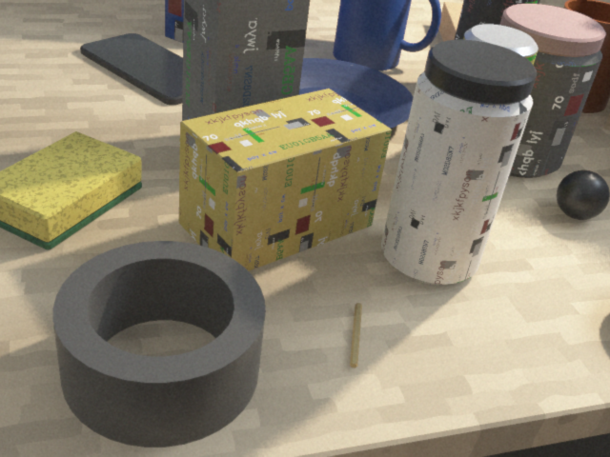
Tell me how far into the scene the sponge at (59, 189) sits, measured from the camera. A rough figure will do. 483 millimetres
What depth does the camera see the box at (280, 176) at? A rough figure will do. 448 millimetres
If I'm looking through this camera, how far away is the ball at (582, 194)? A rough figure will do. 555 millimetres
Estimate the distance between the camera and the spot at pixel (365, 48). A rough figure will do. 766 millimetres
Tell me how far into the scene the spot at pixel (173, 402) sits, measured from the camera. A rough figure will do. 342 millimetres
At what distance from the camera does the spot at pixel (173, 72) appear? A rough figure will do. 700 millimetres
